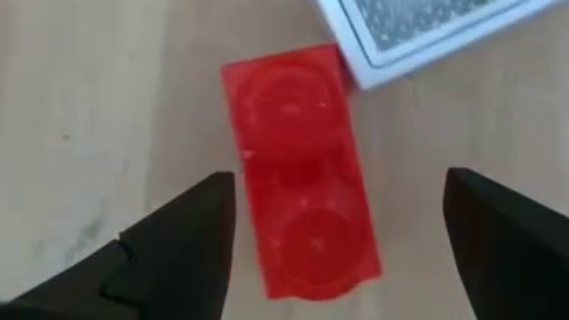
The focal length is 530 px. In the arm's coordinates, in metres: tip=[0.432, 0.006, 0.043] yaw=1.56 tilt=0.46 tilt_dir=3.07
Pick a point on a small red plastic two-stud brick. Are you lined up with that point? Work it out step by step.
Small red plastic two-stud brick: at (300, 192)
Spot straight below the gripper: (329, 182)
Error right in the picture ≈ -0.007 m
Error up in the picture ≈ -0.002 m
Picture right, in the arm's axes = (cos(yaw), sin(yaw)) = (cos(1.56), sin(1.56)) = (0.011, 1.000)
Picture up, in the arm's axes = (-sin(yaw), cos(yaw)) = (-1.000, 0.011)
Move = error right · picture right + error up · picture up = -0.007 · (0.011, 1.000) + (-0.002) · (-1.000, 0.011) = (0.002, -0.007) m
Goal = tip + move = (0.432, 0.006) + (0.002, -0.007) = (0.434, -0.001) m
Distance to move = √(0.002² + (-0.007)²) = 0.007 m
Lined up (within 0.02 m)? 0.007 < 0.02, so yes
